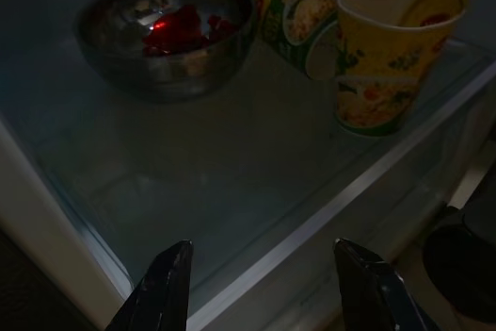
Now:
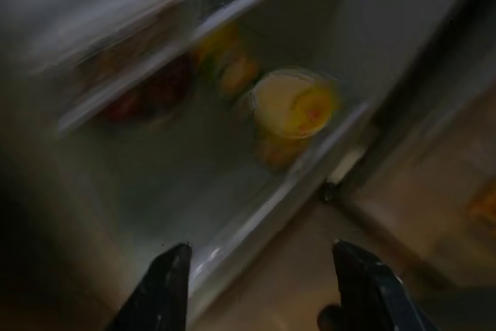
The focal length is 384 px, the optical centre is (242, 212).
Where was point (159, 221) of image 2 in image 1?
[197, 207]
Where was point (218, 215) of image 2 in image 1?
[286, 200]
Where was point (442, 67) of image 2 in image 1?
out of view
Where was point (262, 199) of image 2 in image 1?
[353, 175]
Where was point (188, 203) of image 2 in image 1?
[241, 184]
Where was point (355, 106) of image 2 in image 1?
[487, 64]
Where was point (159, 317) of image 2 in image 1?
on the gripper
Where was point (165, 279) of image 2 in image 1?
on the gripper
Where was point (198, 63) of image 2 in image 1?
[257, 7]
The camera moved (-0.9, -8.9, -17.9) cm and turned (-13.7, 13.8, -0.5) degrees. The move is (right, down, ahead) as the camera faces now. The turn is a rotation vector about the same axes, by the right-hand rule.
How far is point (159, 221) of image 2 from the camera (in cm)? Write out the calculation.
Match in image 1: (197, 207)
Lens distortion: small
With the camera's turn undone = (197, 207) rotated by (13.7, -13.8, 0.5) degrees = (95, 108)
Parallax in y = 108 − 221 = -113 px
Pixels from centre = 108 − 212 = -104 px
Depth = (focal length × move down − pixels from centre × move ahead) ÷ parallax = (384 × (-8.9) − (-104) × (-17.9)) ÷ (-113) = (-3417.6 − 1861.6) ÷ (-113) = -5279.2 ÷ (-113) = 46.7 cm
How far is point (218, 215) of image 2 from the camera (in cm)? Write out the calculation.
Match in image 1: (286, 200)
Lens distortion: small
With the camera's turn undone = (286, 200) rotated by (13.7, -13.8, 0.5) degrees = (193, 105)
Parallax in y = 105 − 215 = -110 px
Pixels from centre = 105 − 212 = -107 px
Depth = (focal length × move down − pixels from centre × move ahead) ÷ parallax = (384 × (-8.9) − (-107) × (-17.9)) ÷ (-110) = (-3417.6 − 1915.3) ÷ (-110) = -5332.9 ÷ (-110) = 48.5 cm
